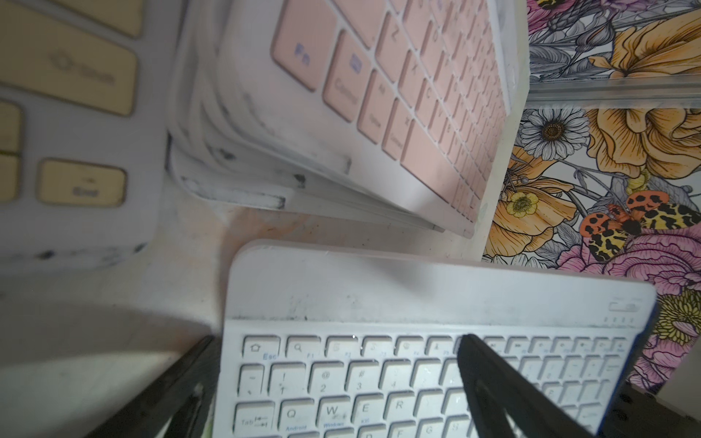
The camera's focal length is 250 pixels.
The camera is separated from point [342, 348] by 113 mm.
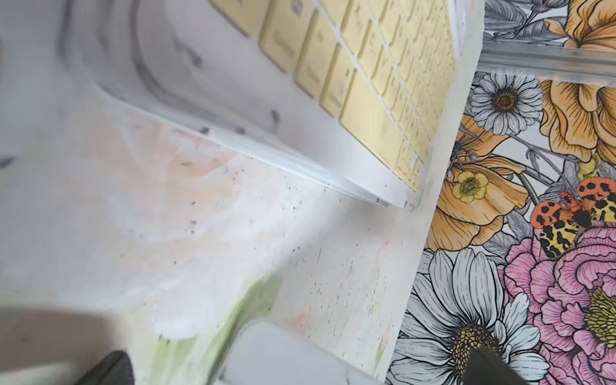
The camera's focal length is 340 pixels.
The camera is separated from point [432, 61] by 198 mm.
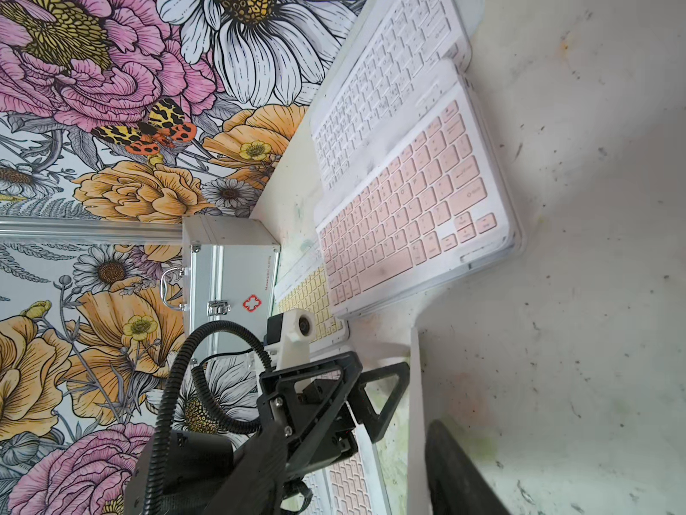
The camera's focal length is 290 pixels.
The camera is separated from point [543, 306] by 192 mm.
